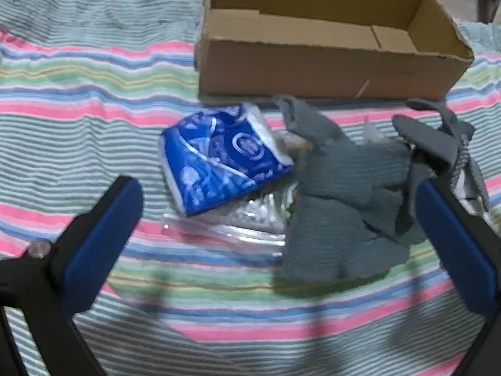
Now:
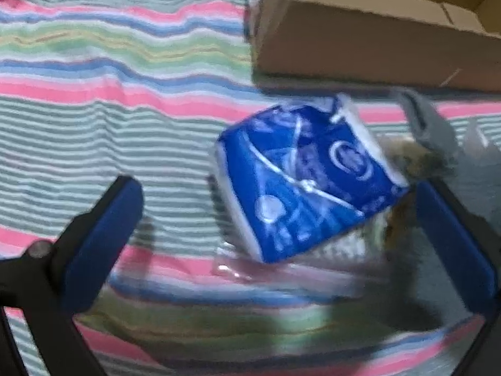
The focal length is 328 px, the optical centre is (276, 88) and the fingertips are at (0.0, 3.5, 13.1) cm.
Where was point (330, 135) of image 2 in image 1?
[234, 130]
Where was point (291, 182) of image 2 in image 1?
[204, 159]
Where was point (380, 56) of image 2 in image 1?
[292, 75]
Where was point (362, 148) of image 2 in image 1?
[257, 138]
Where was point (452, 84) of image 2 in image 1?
[371, 94]
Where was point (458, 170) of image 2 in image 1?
[329, 152]
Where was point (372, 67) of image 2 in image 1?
[289, 84]
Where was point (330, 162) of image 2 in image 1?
[232, 147]
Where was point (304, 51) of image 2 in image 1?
[230, 75]
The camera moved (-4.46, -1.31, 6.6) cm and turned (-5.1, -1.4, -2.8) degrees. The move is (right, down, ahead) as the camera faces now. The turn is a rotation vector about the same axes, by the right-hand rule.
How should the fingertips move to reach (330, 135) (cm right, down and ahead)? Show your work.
In image 1: (234, 130)
Lens distortion: small
Corrected for the turn = (234, 130) rotated by (5.1, 1.4, 2.8) degrees = (241, 99)
Disparity in x = 241 - 330 = -89 px
Pixels from centre = 241 - 276 = -35 px
Depth = (focal length * move right - pixels from centre * move ahead) / disparity = (328 * (-4.46) - (-35) * 6.6) / (-89) = (-1462.88 - (-231)) / (-89) = -1231.88 / (-89) = 13.8 cm
Right of the camera = (x - centre x) * depth / focal length = (330 - 276) * 13.8 / 328 = 2.3 cm
Down from the camera = (y - centre y) * depth / focal length = (135 - 88) * 13.8 / 328 = 2.0 cm
Offset = (right, down, depth) - fingertips = (2.3, 2.0, 13.8) - (0.0, 3.5, 13.1) = (2.3, -1.5, 0.7) cm
Between the fingers? maybe
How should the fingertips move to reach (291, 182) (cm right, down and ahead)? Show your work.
In image 1: (204, 159)
Lens distortion: small
Corrected for the turn = (204, 159) rotated by (5.1, 1.4, 2.8) degrees = (211, 125)
Disparity in x = 211 - 291 = -80 px
Pixels from centre = 211 - 276 = -65 px
Depth = (focal length * move right - pixels from centre * move ahead) / disparity = (328 * (-4.46) - (-65) * 6.6) / (-80) = (-1462.88 - (-429)) / (-80) = -1033.88 / (-80) = 12.9 cm
Right of the camera = (x - centre x) * depth / focal length = (291 - 276) * 12.9 / 328 = 0.6 cm
Down from the camera = (y - centre y) * depth / focal length = (182 - 88) * 12.9 / 328 = 3.7 cm
Offset = (right, down, depth) - fingertips = (0.6, 3.7, 12.9) - (0.0, 3.5, 13.1) = (0.6, 0.2, -0.2) cm
Between the fingers? yes
